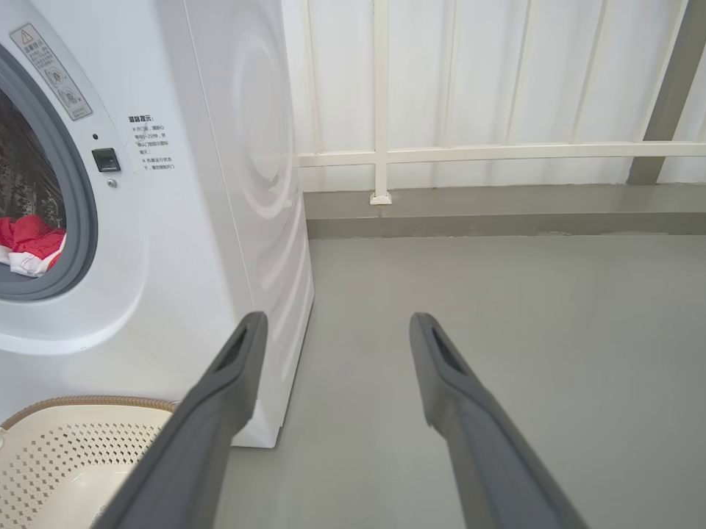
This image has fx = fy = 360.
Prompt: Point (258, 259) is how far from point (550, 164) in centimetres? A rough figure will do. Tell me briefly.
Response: The distance from point (550, 164) to point (258, 259) is 116 cm.

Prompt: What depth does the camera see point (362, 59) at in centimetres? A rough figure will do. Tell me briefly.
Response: In camera coordinates, point (362, 59) has a depth of 105 cm.

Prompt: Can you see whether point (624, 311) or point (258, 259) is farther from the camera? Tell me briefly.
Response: Between point (624, 311) and point (258, 259), the more distant from the lens is point (624, 311).

